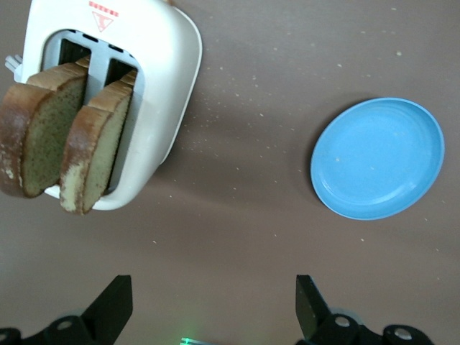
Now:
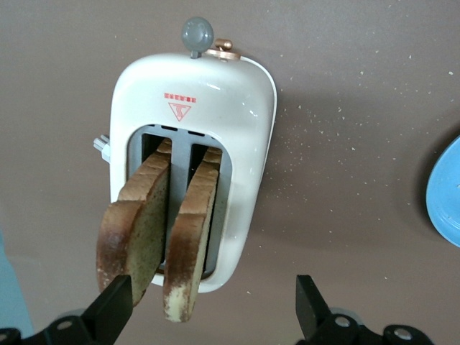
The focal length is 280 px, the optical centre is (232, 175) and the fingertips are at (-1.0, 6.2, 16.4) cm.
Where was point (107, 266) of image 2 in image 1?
[5, 137]
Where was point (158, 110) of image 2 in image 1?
[81, 16]
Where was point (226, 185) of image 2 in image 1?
[138, 103]
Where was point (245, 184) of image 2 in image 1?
[156, 105]
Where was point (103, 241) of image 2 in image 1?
[4, 111]
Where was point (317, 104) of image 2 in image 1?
[236, 69]
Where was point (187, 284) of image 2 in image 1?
[85, 163]
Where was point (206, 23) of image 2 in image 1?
out of view
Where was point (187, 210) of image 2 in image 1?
[95, 105]
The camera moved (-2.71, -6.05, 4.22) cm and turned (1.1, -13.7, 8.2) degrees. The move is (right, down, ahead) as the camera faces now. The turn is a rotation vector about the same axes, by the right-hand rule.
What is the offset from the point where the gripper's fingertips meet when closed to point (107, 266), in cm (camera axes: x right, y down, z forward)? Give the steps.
In image 1: (5, 137)
Lens distortion: small
With the camera's turn undone = (5, 137) rotated by (-1.1, 13.7, -8.2) degrees = (97, 171)
Shift in y = 171 - 266 = -95 px
Pixels from centre = 171 - 175 = -4 px
Depth = (focal length * move down - pixels from centre * move ahead) / shift = (280 * (-6.05) - (-4) * 4.22) / (-95) = (-1694 - (-16.88)) / (-95) = -1677.12 / (-95) = 17.7 cm
Right of the camera: about -8.0 cm
Down from the camera: about 5.8 cm
Offset = (right, down, depth) - fingertips = (-8.0, 5.8, 17.7) - (-1.0, 6.2, 16.4) = (-7.0, -0.4, 1.3) cm
Is that point where the fingertips would close? no
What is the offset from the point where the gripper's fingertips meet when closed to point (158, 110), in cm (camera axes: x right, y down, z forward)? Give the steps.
In image 1: (81, 16)
Lens distortion: small
With the camera's turn undone = (81, 16) rotated by (-1.1, 13.7, -8.2) degrees = (142, 54)
Shift in y = 54 - 110 = -56 px
Pixels from centre = 54 - 175 = -121 px
Depth = (focal length * move down - pixels from centre * move ahead) / shift = (280 * (-6.05) - (-121) * 4.22) / (-56) = (-1694 - (-510.62)) / (-56) = -1183.38 / (-56) = 21.1 cm
Right of the camera = (x - centre x) * depth / focal length = (158 - 232) * 21.1 / 280 = -5.6 cm
Down from the camera = (y - centre y) * depth / focal length = (110 - 175) * 21.1 / 280 = -4.9 cm
Offset = (right, down, depth) - fingertips = (-5.6, -4.9, 21.1) - (-1.0, 6.2, 16.4) = (-4.6, -11.1, 4.7) cm
Is that point where the fingertips would close? no
